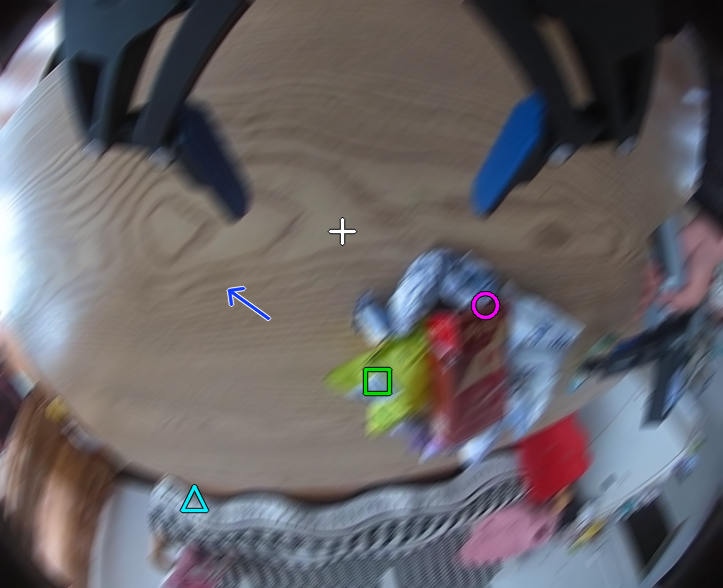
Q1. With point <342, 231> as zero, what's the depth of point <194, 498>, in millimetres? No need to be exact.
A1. 472 millimeters

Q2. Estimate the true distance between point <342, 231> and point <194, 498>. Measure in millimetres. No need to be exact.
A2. 1043 millimeters

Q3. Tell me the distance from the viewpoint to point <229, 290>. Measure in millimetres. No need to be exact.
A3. 154 millimeters

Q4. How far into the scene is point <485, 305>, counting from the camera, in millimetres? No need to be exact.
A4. 153 millimeters

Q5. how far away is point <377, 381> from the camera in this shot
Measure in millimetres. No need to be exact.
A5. 158 millimeters

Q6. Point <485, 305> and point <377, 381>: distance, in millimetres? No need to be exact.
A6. 79 millimeters

